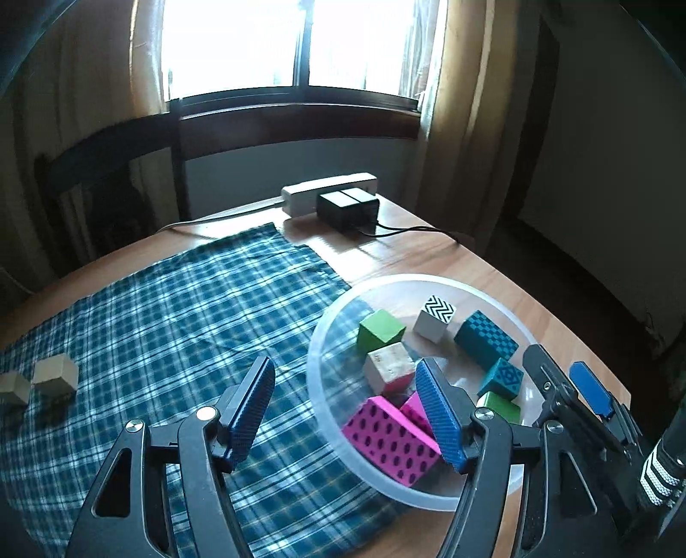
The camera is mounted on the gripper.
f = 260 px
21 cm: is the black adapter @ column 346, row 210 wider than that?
no

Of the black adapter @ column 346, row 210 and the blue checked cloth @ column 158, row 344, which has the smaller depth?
the blue checked cloth

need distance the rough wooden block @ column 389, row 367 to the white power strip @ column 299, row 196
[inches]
11.6 in

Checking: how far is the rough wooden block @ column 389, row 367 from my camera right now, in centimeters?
19.0 cm

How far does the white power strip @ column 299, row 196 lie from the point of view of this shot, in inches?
15.0 in

